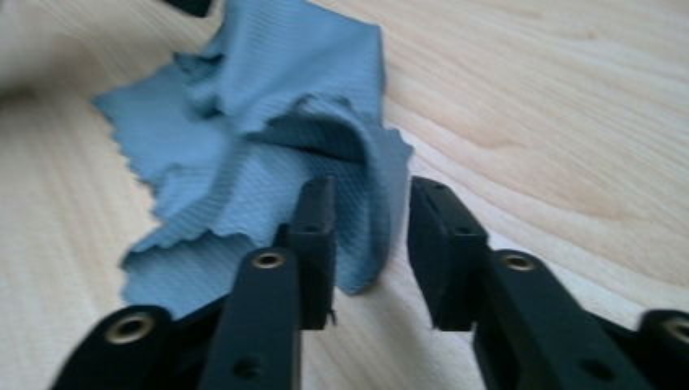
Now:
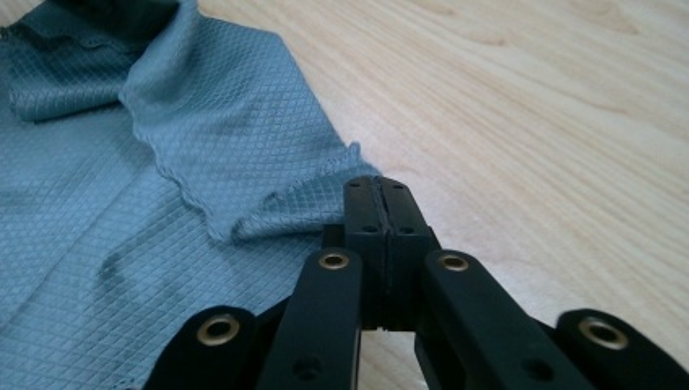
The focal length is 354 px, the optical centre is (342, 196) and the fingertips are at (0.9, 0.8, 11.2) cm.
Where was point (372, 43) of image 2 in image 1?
[468, 45]
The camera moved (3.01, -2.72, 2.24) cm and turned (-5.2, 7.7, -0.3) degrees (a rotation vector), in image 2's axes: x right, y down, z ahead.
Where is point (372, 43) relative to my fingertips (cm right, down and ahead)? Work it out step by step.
Match in image 1: (468, 45)
Lens distortion: small
Without the rotation = (468, 45) rotated by (5.2, -7.7, 0.3) degrees = (422, 13)
Parallax in x = 422 − 372 = 50 px
Pixels from centre = 422 − 342 = 80 px
Depth = (focal length × move right − pixels from centre × move ahead) / parallax = (354 × 3.01 − 80 × 2.24) / 50 = (1065.54 − 179.2) / 50 = 886.34 / 50 = 17.7 cm
Right of the camera = (x − centre x) × depth / focal length = (372 − 342) × 17.7 / 354 = 1.5 cm
Down from the camera = (y − centre y) × depth / focal length = (43 − 196) × 17.7 / 354 = -7.6 cm
Offset = (right, down, depth) − fingertips = (1.5, -7.6, 17.7) − (0.9, 0.8, 11.2) = (0.6, -8.4, 6.5) cm
Between the fingers? no
